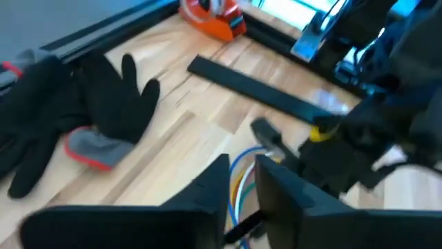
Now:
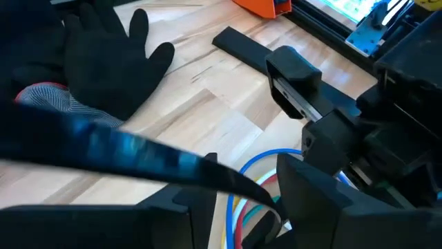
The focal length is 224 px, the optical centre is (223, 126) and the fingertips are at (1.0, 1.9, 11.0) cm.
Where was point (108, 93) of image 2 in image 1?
[122, 128]
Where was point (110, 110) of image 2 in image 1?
[126, 139]
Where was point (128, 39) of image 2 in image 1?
[123, 81]
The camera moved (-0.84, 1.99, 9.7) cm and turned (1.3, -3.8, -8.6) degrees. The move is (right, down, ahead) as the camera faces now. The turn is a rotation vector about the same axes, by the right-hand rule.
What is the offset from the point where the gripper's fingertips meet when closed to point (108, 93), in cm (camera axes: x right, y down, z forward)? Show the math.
Match in image 1: (122, 128)
Lens distortion: small
With the camera's turn undone = (122, 128) rotated by (-1.3, 3.8, 8.6) degrees = (140, 119)
Parallax in x = 140 - 108 = 32 px
Pixels from centre = 140 - 223 = -83 px
Depth = (focal length · move right - pixels from centre · move ahead) / parallax = (224 · (-0.84) - (-83) · 9.7) / 32 = (-188.16 - (-805.1)) / 32 = 616.94 / 32 = 19.3 cm
Right of the camera = (x - centre x) · depth / focal length = (108 - 223) · 19.3 / 224 = -9.9 cm
Down from the camera = (y - centre y) · depth / focal length = (93 - 126) · 19.3 / 224 = -2.8 cm
Offset = (right, down, depth) - fingertips = (-9.9, -2.8, 19.3) - (1.0, 1.9, 11.0) = (-10.9, -4.7, 8.3) cm
Between the fingers? no
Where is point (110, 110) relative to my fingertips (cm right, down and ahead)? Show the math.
Match in image 1: (126, 139)
Lens distortion: small
With the camera's turn undone = (126, 139) rotated by (-1.3, 3.8, 8.6) degrees = (142, 130)
Parallax in x = 142 - 110 = 32 px
Pixels from centre = 142 - 223 = -81 px
Depth = (focal length · move right - pixels from centre · move ahead) / parallax = (224 · (-0.84) - (-81) · 9.7) / 32 = (-188.16 - (-785.7)) / 32 = 597.54 / 32 = 18.7 cm
Right of the camera = (x - centre x) · depth / focal length = (110 - 223) · 18.7 / 224 = -9.4 cm
Down from the camera = (y - centre y) · depth / focal length = (110 - 126) · 18.7 / 224 = -1.3 cm
Offset = (right, down, depth) - fingertips = (-9.4, -1.3, 18.7) - (1.0, 1.9, 11.0) = (-10.4, -3.2, 7.7) cm
Between the fingers? no
